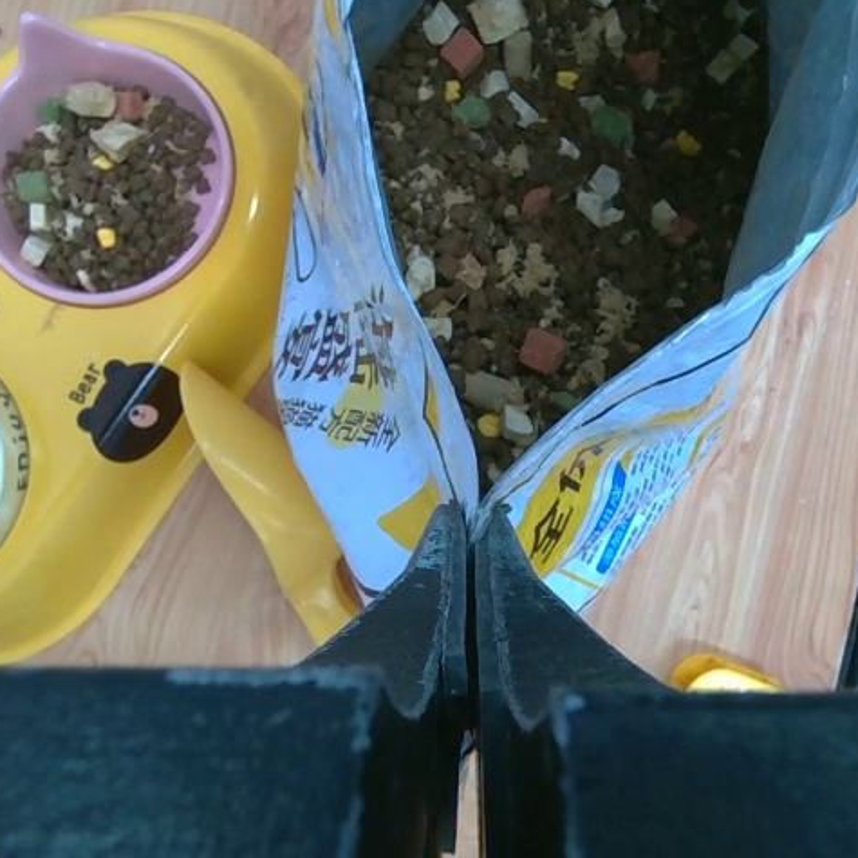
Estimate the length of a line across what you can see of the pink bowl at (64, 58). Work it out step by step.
Actual size ≈ 12.7 cm
Edges: (8, 271), (168, 62)
Size in pixels = √((168 − 8)² + (271 − 62)²) = 263 px
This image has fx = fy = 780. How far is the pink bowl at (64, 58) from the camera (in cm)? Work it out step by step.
Distance from the camera = focal length × actual size ÷ size in pixels = 780 × 12.7 ÷ 263 = 37.7 cm
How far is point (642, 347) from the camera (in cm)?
27.5
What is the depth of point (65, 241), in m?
0.38
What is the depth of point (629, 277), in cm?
28.4
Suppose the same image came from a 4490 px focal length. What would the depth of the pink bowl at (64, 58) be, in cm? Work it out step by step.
Distance from the camera = focal length × actual size ÷ size in pixels = 4490 × 12.7 ÷ 263 = 216.8 cm
